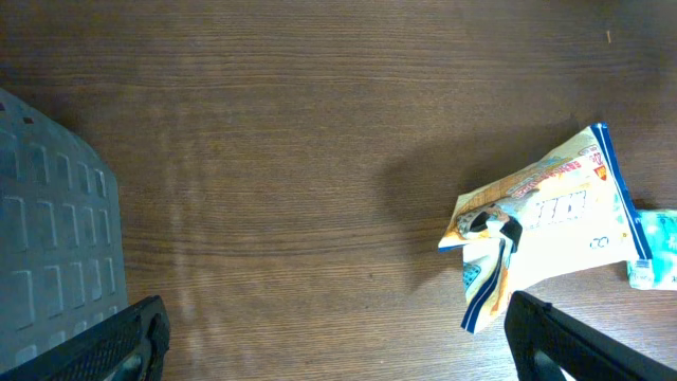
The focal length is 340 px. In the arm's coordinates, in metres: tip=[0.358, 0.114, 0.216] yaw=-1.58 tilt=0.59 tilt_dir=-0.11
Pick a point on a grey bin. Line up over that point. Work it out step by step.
Grey bin: at (61, 266)
Going straight down, the gripper lands at: (322, 260)
Offset right in the image ~ -0.166 m
Offset up in the image ~ 0.001 m
Image right, in the arm's axes = (cos(yaw), sin(yaw)) = (cos(-1.58), sin(-1.58)) = (-0.009, -1.000)
Image up, in the arm's axes = (-sin(yaw), cos(yaw)) = (1.000, -0.009)
Move = offset right * image right + offset up * image up = -0.166 * (-0.009, -1.000) + 0.001 * (1.000, -0.009) = (0.002, 0.166) m
Goal = tip + move = (0.358, 0.114) + (0.002, 0.166) = (0.360, 0.280) m
Length of the move = sqrt(0.002**2 + 0.166**2) = 0.166 m
Lined up already (within 0.02 m)? 0.166 >= 0.02, so no
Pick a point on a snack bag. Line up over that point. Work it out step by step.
Snack bag: at (546, 223)
Going straight down, the gripper lands at: (322, 260)
Offset right in the image ~ 0.194 m
Offset up in the image ~ 0.034 m
Image right, in the arm's axes = (cos(yaw), sin(yaw)) = (cos(-1.58), sin(-1.58)) = (-0.009, -1.000)
Image up, in the arm's axes = (-sin(yaw), cos(yaw)) = (1.000, -0.009)
Move = offset right * image right + offset up * image up = 0.194 * (-0.009, -1.000) + 0.034 * (1.000, -0.009) = (0.032, -0.194) m
Goal = tip + move = (0.358, 0.114) + (0.032, -0.194) = (0.390, -0.080) m
Length of the move = sqrt(0.032**2 + (-0.194)**2) = 0.197 m
Lined up already (within 0.02 m)? 0.197 >= 0.02, so no
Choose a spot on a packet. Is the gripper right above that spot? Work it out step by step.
Packet: at (652, 273)
Going straight down, the gripper lands at: (322, 260)
Offset right in the image ~ 0.312 m
Offset up in the image ~ -0.011 m
Image right, in the arm's axes = (cos(yaw), sin(yaw)) = (cos(-1.58), sin(-1.58)) = (-0.009, -1.000)
Image up, in the arm's axes = (-sin(yaw), cos(yaw)) = (1.000, -0.009)
Move = offset right * image right + offset up * image up = 0.312 * (-0.009, -1.000) + (-0.011) * (1.000, -0.009) = (-0.014, -0.312) m
Goal = tip + move = (0.358, 0.114) + (-0.014, -0.312) = (0.344, -0.198) m
Length of the move = sqrt((-0.014)**2 + (-0.312)**2) = 0.312 m
Lined up (within 0.02 m)? 0.312 >= 0.02, so no
